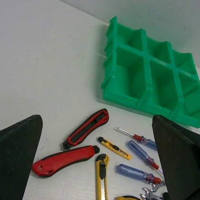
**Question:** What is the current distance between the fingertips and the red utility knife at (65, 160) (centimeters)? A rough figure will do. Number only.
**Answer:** 27

